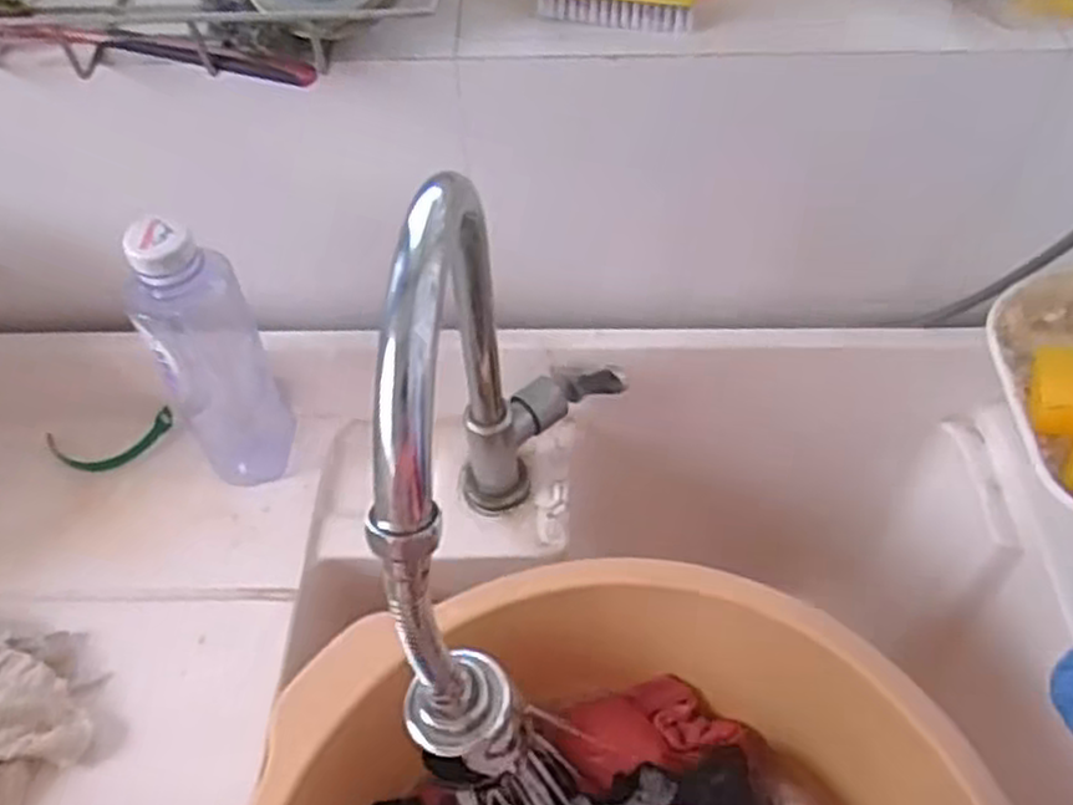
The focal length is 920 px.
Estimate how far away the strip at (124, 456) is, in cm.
58.6
